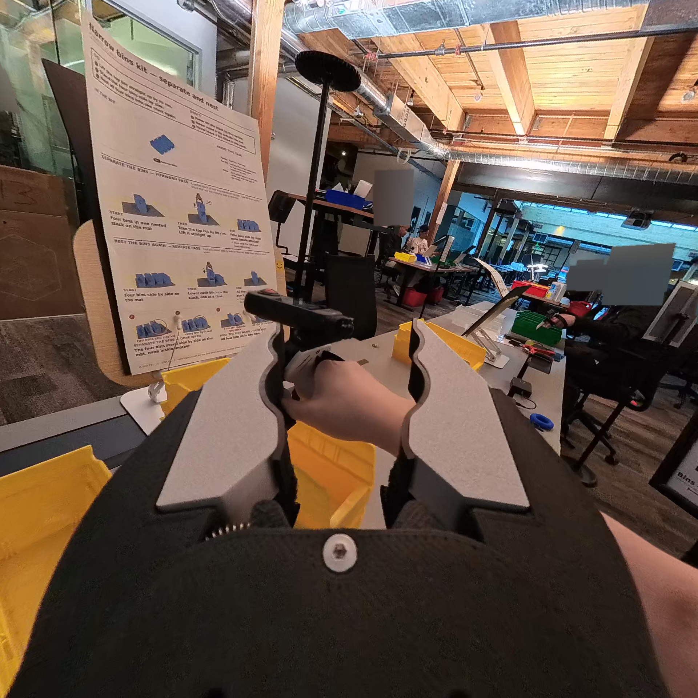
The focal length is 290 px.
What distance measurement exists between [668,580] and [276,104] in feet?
19.92

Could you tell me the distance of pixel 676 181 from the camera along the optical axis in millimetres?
4225

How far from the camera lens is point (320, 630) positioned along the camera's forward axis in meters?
0.04

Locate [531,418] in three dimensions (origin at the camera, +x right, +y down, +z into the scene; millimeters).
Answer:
(591, 225, 950)

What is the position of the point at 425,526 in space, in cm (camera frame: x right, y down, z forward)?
(1.5, 3.5, 5.7)

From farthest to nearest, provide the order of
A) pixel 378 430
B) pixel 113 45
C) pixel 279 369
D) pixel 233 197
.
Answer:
pixel 233 197 > pixel 113 45 > pixel 378 430 > pixel 279 369

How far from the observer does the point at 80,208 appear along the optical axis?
3.64 metres

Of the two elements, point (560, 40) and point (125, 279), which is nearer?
point (125, 279)

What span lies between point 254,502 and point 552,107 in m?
6.96

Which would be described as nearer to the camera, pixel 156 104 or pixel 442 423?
pixel 442 423

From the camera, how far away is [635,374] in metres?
1.88

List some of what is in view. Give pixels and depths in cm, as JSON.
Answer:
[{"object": "grey desk", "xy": [381, 358], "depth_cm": 105.0}]

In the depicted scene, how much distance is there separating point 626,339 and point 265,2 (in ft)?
11.94

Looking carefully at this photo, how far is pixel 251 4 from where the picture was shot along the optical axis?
2.46 metres

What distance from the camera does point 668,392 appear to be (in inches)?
151.43

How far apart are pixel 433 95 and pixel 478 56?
827mm

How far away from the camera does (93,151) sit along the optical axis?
14.19 inches

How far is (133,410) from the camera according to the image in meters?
0.54
